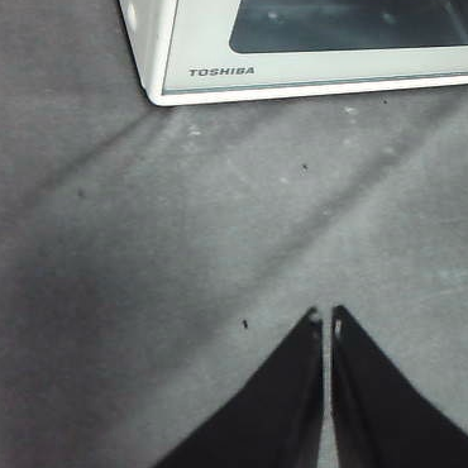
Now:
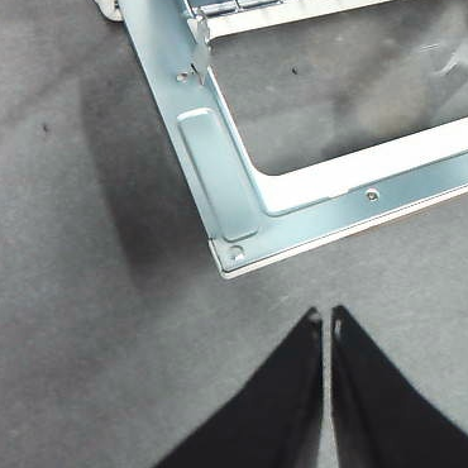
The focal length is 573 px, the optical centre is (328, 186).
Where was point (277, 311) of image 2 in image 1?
hidden
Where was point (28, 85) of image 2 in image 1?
[69, 153]
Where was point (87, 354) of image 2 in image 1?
[94, 413]
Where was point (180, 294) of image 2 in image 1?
[185, 362]
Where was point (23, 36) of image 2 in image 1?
[69, 108]
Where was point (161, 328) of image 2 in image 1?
[165, 393]
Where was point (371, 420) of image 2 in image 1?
on the gripper
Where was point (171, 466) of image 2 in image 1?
on the gripper
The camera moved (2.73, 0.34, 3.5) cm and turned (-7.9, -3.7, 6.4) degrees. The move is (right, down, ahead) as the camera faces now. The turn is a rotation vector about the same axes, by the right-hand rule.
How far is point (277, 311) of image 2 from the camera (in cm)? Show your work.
Same point in image 1: hidden, so can't triangulate
Depth ≈ 30.0 cm
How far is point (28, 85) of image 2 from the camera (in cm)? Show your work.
Same point in image 1: (69, 153)
Lens distortion: small
Corrected for the turn = (69, 153) rotated by (7.9, 3.7, -6.4) degrees = (103, 102)
Shift in x = 103 − 28 = 75 px
Pixels from centre = 103 − 328 = -225 px
Depth = (focal length × move right − pixels from centre × move ahead) ÷ shift = (573 × 2.73 − (-225) × 3.5) ÷ 75 = (1564.29 − (-787.5)) ÷ 75 = 2351.79 ÷ 75 = 31.4 cm
